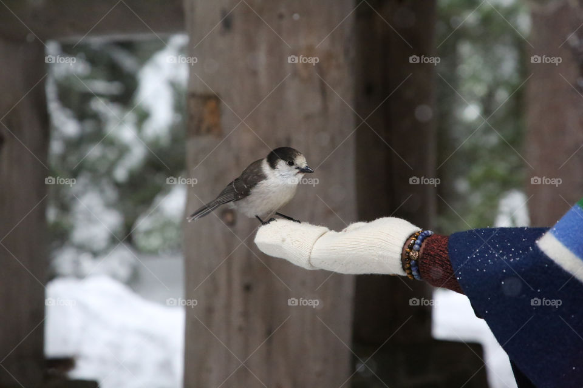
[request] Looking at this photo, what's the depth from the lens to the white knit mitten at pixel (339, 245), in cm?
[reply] 125.5 centimeters
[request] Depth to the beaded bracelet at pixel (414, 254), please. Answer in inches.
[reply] 47.7 inches
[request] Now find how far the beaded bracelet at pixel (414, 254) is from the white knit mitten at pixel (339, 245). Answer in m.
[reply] 0.124 meters
